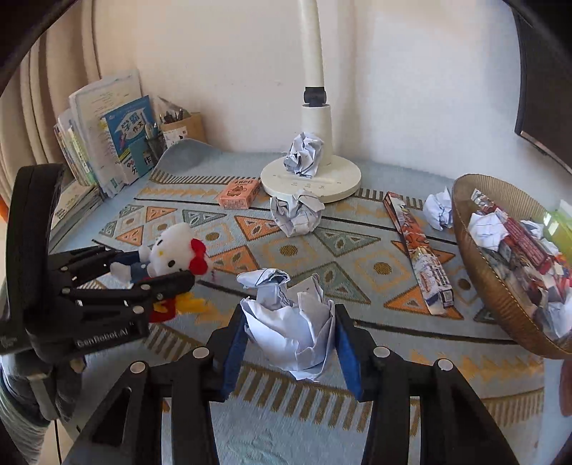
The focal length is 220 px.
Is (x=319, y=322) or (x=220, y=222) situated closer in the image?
(x=319, y=322)

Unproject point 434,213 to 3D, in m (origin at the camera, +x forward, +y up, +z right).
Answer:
(0.224, 0.050, 0.180)

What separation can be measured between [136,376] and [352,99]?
427 mm

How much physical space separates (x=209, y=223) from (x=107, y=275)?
0.567 feet

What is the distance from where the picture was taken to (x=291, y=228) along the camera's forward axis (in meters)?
0.248

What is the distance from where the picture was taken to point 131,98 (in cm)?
36.0

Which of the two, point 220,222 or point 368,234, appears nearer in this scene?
point 368,234

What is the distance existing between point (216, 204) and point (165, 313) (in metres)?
0.208

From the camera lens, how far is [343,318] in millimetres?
99

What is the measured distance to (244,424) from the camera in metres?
0.121

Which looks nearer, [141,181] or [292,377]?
[292,377]

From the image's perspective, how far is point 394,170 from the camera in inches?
13.62

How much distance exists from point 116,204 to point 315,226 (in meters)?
0.452

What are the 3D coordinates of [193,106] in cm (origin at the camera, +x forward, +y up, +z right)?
(39.4, 34.4, -22.0)

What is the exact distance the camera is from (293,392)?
13.8 cm

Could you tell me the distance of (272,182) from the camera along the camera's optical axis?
0.311m

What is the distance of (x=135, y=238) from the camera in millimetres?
281

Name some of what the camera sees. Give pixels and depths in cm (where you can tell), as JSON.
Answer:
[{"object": "pen holder", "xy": [181, 127], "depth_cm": 36.4}, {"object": "bowl", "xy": [500, 293]}, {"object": "desk", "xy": [348, 420], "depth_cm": 11.8}, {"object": "paper ball", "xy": [289, 332], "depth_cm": 10.1}]
